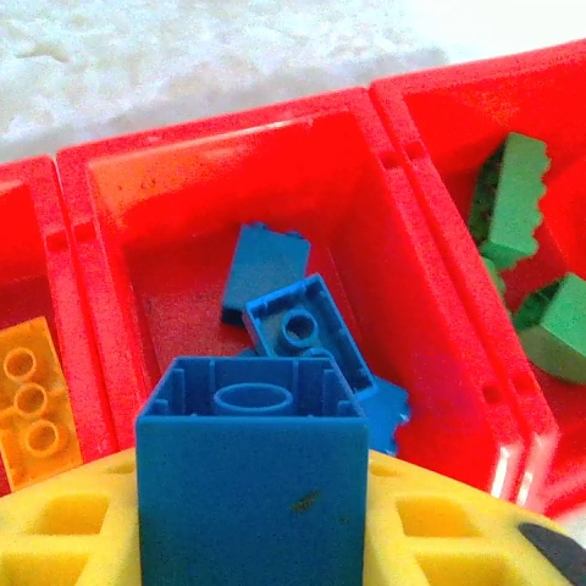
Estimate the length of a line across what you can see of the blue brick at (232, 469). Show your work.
Actual span ≈ 3.1 cm
Edge pixels: (137, 469), (366, 469)
Span in pixels = 366 - 137 = 229 px
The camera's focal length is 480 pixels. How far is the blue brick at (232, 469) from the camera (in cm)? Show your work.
Depth = focal length × actual span / span in pixels = 480 × 3.1 / 229 = 6.5 cm
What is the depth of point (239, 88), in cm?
27.6
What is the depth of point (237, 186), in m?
0.21
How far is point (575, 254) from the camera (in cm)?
24.6
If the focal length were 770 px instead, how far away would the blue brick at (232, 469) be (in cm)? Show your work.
Depth = focal length × actual span / span in pixels = 770 × 3.1 / 229 = 10.4 cm
